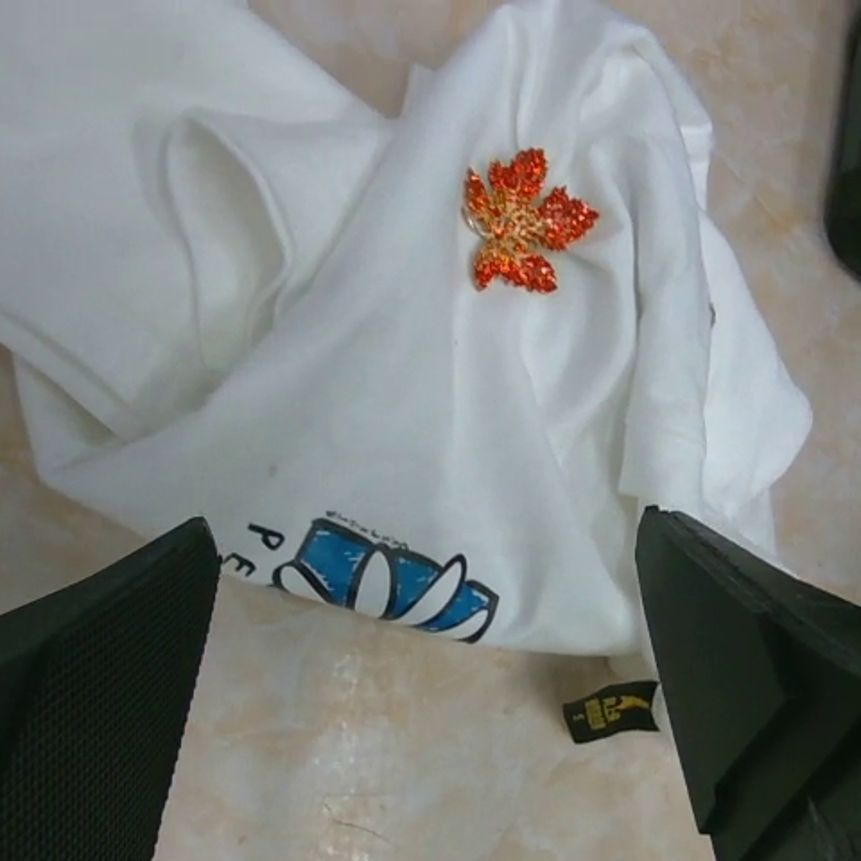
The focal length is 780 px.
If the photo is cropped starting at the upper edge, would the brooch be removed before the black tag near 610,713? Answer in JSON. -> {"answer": "yes"}
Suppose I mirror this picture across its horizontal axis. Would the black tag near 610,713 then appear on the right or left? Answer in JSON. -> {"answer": "right"}
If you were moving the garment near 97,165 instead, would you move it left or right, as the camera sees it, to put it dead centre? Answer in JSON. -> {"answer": "right"}
